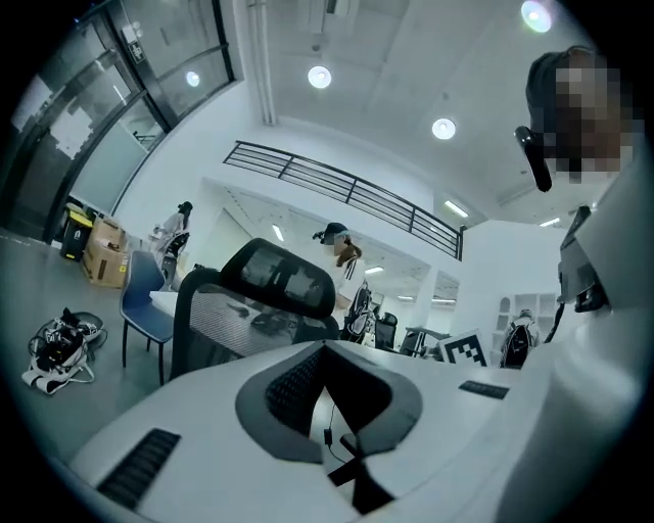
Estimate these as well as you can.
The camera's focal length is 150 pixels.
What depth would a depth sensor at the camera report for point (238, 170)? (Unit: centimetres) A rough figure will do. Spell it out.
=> Two hundred seventy-four centimetres.
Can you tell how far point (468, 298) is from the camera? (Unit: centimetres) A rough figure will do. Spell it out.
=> Two hundred fifty-two centimetres.
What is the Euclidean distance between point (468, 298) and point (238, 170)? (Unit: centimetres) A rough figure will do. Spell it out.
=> Five hundred fifty-four centimetres.
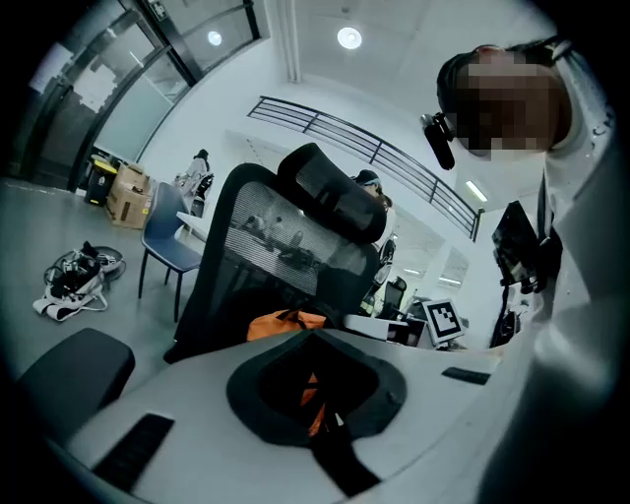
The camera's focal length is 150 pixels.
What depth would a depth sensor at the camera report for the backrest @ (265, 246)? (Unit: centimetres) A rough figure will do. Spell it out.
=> Thirty-five centimetres.
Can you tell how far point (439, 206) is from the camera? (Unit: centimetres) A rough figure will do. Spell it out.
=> Two hundred sixty-four centimetres.
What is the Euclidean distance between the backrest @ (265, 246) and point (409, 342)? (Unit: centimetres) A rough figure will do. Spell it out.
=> Thirty-five centimetres.
